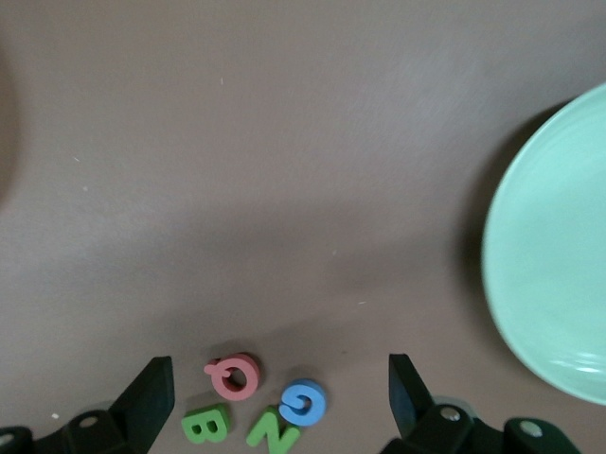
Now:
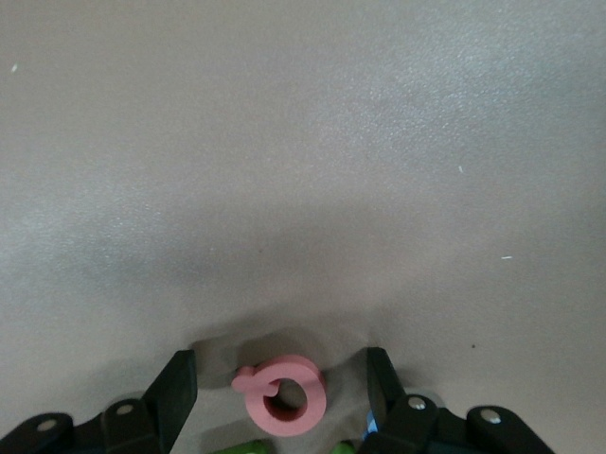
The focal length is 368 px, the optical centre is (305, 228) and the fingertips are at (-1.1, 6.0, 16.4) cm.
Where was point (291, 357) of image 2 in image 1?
[238, 355]
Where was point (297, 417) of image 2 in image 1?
[242, 389]
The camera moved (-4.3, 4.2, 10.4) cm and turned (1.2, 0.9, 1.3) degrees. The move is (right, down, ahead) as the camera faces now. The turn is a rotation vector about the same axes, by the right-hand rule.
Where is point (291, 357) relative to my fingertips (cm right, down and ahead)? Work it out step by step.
Same point in image 1: (238, 355)
Lens distortion: small
Without the rotation = (238, 355) rotated by (-1.2, -0.9, -1.3) degrees = (235, 366)
Parallax in x = 235 - 291 = -56 px
Pixels from centre = 235 - 305 = -70 px
Depth = (focal length * move right - pixels from centre * move ahead) / parallax = (368 * (-4.3) - (-70) * 10.4) / (-56) = (-1582.4 - (-728)) / (-56) = -854.4 / (-56) = 15.3 cm
Right of the camera = (x - centre x) * depth / focal length = (291 - 305) * 15.3 / 368 = -0.6 cm
Down from the camera = (y - centre y) * depth / focal length = (357 - 228) * 15.3 / 368 = 5.4 cm
From the fingertips = (right, down, depth) - fingertips = (-0.6, 5.4, 15.3) - (-1.1, 6.0, 16.4) = (0.5, -0.6, -1.1) cm
If I closed now, would that point be between the fingertips? yes
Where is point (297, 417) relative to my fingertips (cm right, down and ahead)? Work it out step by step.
Same point in image 1: (242, 389)
Lens distortion: small
Without the rotation = (242, 389) rotated by (-1.2, -0.9, -1.3) degrees = (239, 400)
Parallax in x = 239 - 297 = -58 px
Pixels from centre = 239 - 305 = -66 px
Depth = (focal length * move right - pixels from centre * move ahead) / parallax = (368 * (-4.3) - (-66) * 10.4) / (-58) = (-1582.4 - (-686.4)) / (-58) = -896 / (-58) = 15.4 cm
Right of the camera = (x - centre x) * depth / focal length = (297 - 305) * 15.4 / 368 = -0.3 cm
Down from the camera = (y - centre y) * depth / focal length = (417 - 228) * 15.4 / 368 = 7.9 cm
From the fingertips = (right, down, depth) - fingertips = (-0.3, 7.9, 15.4) - (-1.1, 6.0, 16.4) = (0.8, 1.9, -1.0) cm
If I closed now, would that point be between the fingertips? no
